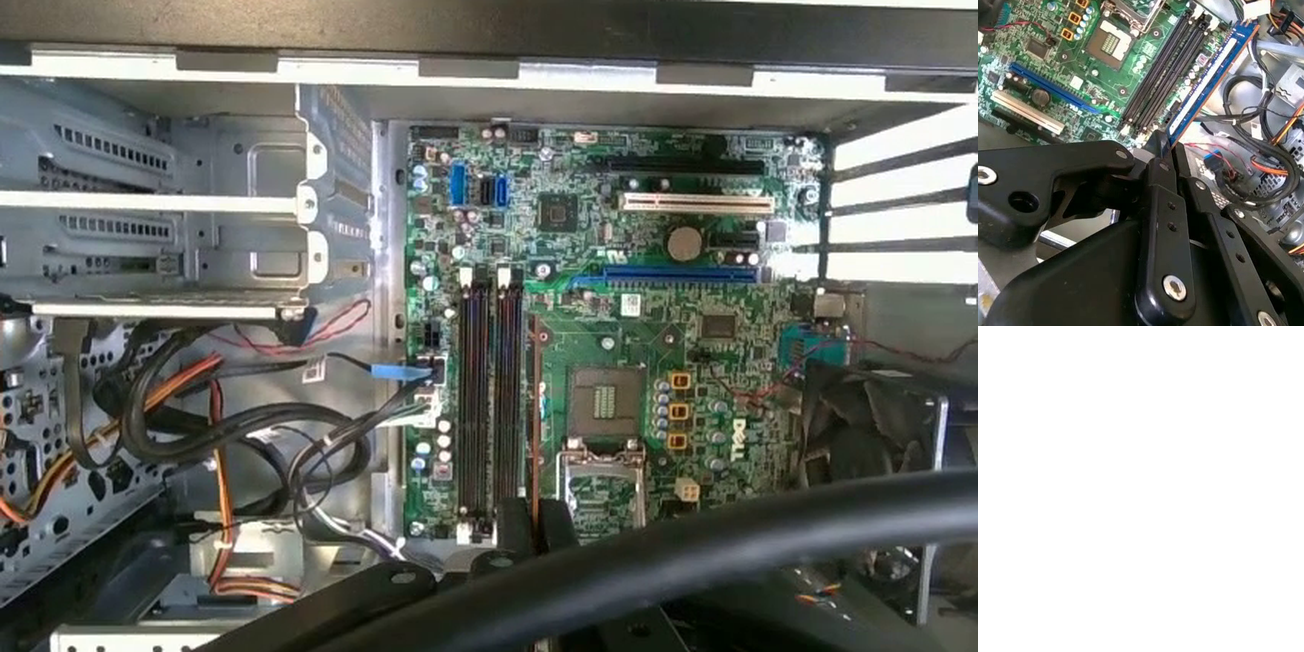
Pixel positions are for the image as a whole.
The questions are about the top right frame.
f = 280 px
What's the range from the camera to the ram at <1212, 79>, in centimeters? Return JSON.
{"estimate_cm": 14.1}
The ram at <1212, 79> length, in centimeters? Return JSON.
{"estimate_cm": 6.8}
